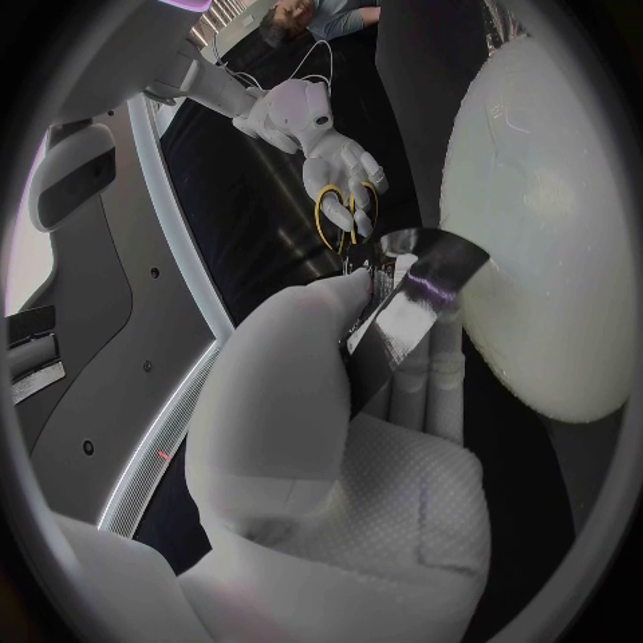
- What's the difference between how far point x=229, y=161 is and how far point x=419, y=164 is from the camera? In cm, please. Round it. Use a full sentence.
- Subtracting the depth of point x=419, y=164 from that of point x=229, y=161 gives 65 centimeters.
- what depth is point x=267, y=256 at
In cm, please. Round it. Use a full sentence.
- Relative to the camera, point x=267, y=256 sits at a depth of 139 centimeters.
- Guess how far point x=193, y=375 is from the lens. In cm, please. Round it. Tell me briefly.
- The camera sees point x=193, y=375 at a depth of 136 centimeters.
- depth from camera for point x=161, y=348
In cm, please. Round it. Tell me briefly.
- The depth at point x=161, y=348 is 114 centimeters.
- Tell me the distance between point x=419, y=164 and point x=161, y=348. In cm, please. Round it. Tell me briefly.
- Between point x=419, y=164 and point x=161, y=348, the distance is 186 centimeters.
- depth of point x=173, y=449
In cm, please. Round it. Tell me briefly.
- The range from the camera to point x=173, y=449 is 102 centimeters.
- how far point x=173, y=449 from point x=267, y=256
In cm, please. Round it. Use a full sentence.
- In the real scene, point x=173, y=449 and point x=267, y=256 are separated by 149 centimeters, point to point.
